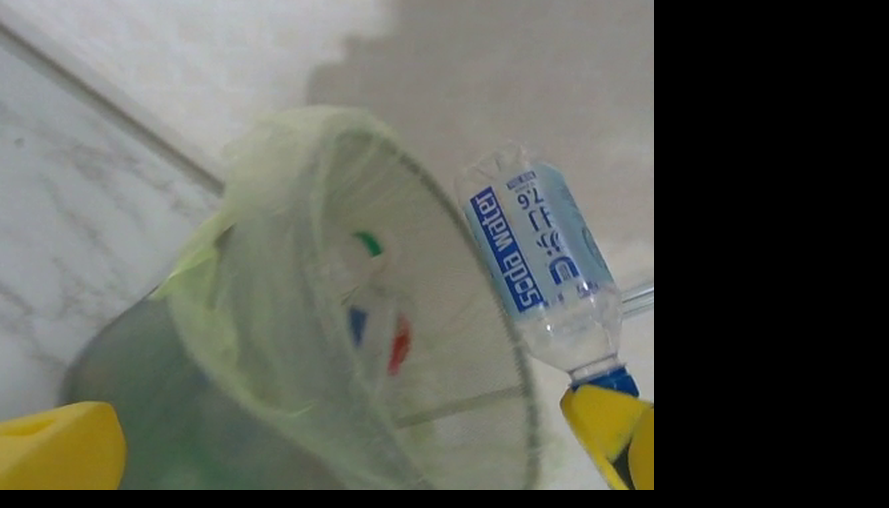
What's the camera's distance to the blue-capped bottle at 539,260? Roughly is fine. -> 29cm
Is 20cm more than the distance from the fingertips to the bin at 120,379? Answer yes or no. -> no
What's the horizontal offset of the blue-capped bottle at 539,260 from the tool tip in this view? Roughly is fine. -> 9cm to the right
